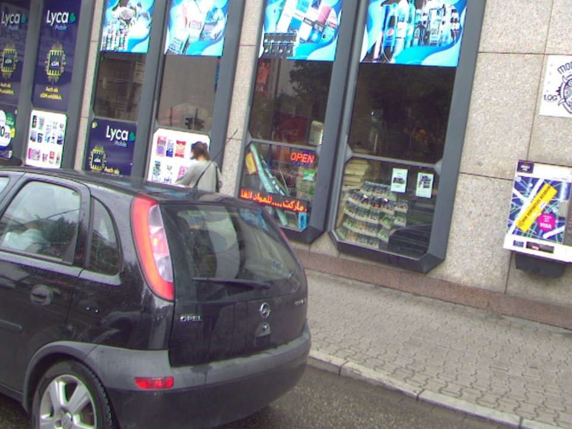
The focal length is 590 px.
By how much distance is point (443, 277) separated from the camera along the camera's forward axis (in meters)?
7.66

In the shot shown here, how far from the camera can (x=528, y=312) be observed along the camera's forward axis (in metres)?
6.97

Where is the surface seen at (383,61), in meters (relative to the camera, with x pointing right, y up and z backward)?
(1.35, 2.02, -8.02)

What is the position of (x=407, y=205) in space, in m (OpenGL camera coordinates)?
(1.63, 0.12, -7.88)

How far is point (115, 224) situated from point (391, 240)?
5.55 meters

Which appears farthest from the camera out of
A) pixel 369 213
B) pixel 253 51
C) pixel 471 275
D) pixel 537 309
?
pixel 253 51

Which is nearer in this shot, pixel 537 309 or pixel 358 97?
pixel 537 309

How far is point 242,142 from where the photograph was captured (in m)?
9.67

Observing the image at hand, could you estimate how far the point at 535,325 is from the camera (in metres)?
6.85

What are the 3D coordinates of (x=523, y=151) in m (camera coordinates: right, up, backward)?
(2.90, 0.74, -7.09)

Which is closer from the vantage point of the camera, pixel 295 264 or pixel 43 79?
pixel 295 264

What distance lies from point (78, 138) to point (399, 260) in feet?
24.7

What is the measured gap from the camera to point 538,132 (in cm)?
697

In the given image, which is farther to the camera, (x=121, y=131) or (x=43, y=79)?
(x=43, y=79)

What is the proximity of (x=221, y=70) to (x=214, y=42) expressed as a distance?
1.68 m

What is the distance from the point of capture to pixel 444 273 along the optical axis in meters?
7.64

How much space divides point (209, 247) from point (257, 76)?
6218 mm

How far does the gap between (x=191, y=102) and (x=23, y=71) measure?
4.47 m

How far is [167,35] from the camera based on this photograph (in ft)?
34.4

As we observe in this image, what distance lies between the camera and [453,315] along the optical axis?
7.09m

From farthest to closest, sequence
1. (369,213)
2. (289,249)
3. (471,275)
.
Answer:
(369,213)
(471,275)
(289,249)

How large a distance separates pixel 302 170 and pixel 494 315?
3.36 meters

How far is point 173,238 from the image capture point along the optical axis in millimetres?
2904
